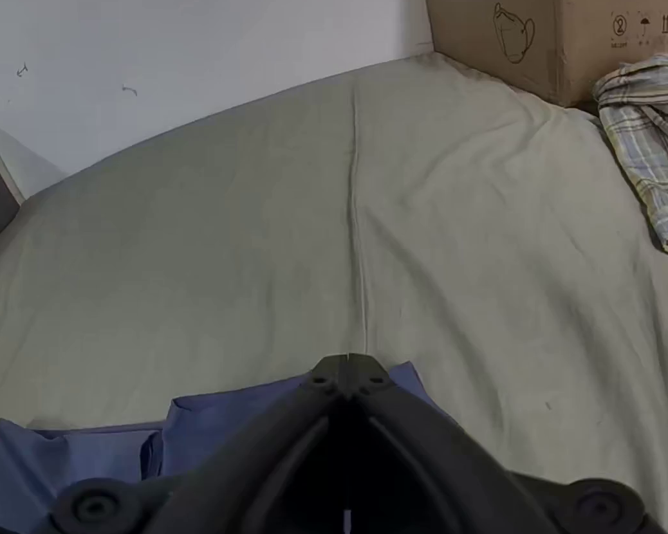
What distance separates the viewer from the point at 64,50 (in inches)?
29.52

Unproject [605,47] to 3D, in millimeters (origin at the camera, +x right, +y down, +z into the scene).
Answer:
(481, -365, 439)

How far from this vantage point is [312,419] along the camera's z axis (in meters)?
0.08

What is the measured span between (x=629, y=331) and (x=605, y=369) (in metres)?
0.04

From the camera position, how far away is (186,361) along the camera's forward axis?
32.4cm

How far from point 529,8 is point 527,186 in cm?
38.9

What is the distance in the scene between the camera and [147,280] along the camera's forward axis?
1.423 ft

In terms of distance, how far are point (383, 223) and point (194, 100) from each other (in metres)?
0.84

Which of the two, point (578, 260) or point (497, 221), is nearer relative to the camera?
point (578, 260)

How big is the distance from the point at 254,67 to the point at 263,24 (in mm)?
130

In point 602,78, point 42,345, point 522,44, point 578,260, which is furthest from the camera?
point 522,44

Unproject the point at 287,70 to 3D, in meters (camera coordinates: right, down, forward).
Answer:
(-0.139, -0.558, 0.939)

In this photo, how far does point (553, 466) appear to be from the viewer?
184mm

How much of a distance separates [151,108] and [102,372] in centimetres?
88.1

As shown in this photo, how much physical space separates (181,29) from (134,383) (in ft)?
3.06

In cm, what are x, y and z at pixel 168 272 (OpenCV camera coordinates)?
(-20.8, 1.2, 43.6)

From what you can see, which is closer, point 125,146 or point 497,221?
point 497,221

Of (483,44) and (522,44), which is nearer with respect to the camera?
(522,44)

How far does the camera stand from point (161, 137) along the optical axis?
940 millimetres

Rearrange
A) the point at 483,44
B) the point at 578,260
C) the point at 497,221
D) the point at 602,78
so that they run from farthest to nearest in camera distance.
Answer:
1. the point at 483,44
2. the point at 602,78
3. the point at 497,221
4. the point at 578,260

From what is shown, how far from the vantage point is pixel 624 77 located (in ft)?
1.27

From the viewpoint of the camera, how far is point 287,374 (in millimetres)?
291

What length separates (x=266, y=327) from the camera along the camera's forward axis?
333 mm
